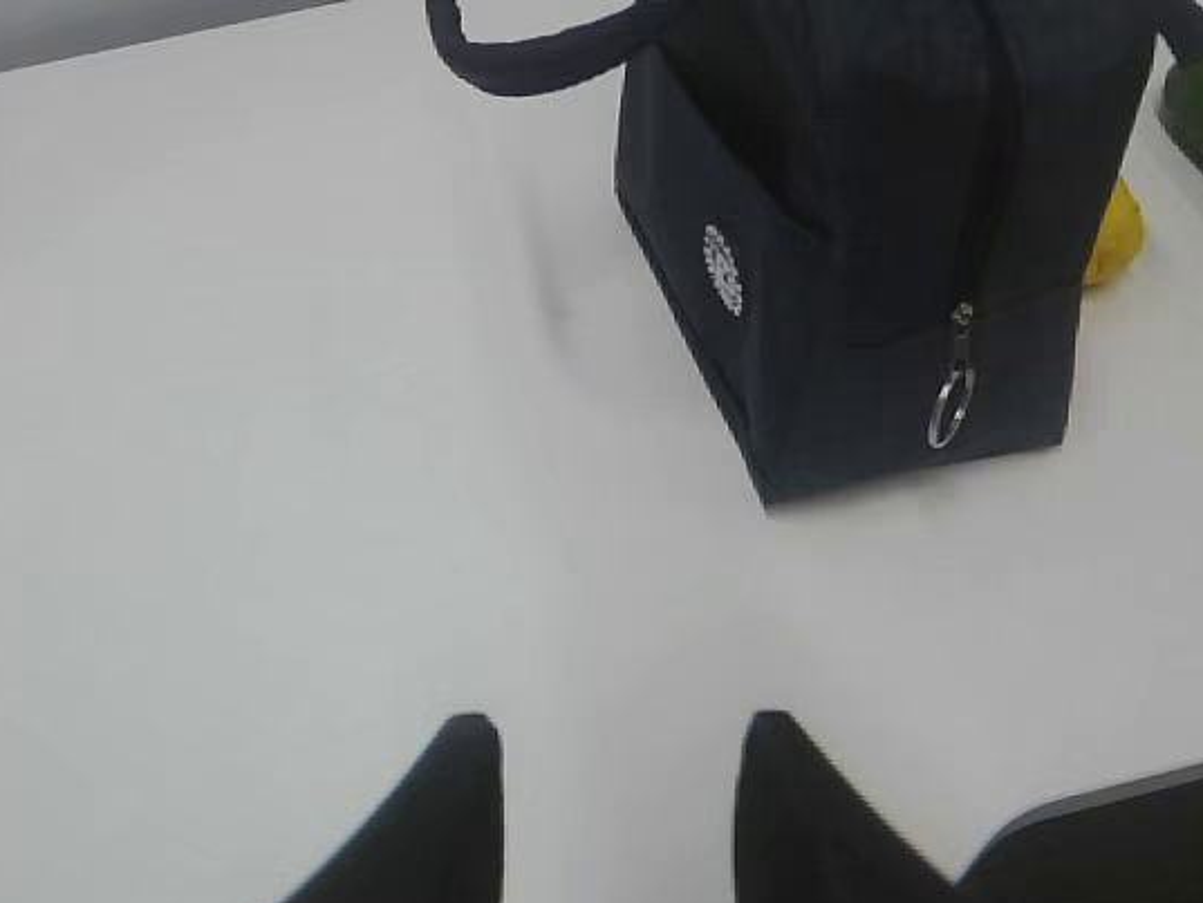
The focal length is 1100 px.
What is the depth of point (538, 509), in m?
0.436
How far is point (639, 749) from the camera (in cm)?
37.2
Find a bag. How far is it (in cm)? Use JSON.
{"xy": [861, 184], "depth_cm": 31.3}
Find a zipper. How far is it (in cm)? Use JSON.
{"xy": [995, 157], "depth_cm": 31.7}
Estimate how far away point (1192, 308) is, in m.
0.463
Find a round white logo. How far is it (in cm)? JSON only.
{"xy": [722, 267], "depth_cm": 40.8}
